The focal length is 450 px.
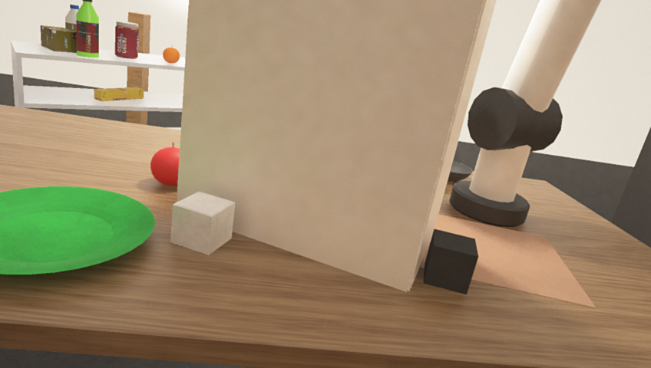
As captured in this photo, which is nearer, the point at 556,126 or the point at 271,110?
the point at 271,110

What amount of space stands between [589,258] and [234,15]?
61.8cm

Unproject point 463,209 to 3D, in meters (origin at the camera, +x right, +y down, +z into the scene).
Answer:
(0.238, 0.044, 0.776)

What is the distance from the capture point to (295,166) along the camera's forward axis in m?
0.521

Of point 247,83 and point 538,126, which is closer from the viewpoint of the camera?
point 247,83

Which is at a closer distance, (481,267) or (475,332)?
(475,332)

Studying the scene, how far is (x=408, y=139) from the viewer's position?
1.527 ft

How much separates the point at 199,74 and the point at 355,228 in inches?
10.21

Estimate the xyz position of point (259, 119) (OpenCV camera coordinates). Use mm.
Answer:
(-76, -74, 523)

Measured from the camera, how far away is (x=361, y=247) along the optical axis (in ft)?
1.695

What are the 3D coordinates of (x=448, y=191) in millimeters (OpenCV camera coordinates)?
(245, 14, 893)

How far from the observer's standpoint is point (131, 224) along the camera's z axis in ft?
1.741

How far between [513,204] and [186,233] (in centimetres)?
54.2

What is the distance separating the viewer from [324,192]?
0.516m

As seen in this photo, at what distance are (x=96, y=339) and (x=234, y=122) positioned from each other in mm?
271

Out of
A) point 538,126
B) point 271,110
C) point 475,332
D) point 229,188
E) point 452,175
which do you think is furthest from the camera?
point 452,175

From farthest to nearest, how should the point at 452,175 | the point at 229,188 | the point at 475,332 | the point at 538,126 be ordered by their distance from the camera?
the point at 452,175 > the point at 538,126 > the point at 229,188 > the point at 475,332

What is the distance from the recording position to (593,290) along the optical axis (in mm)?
591

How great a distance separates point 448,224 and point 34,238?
22.27 inches

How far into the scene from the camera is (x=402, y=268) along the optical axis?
505 mm

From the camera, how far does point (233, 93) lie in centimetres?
52.6

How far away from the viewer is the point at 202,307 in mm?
426

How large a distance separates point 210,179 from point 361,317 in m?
0.258
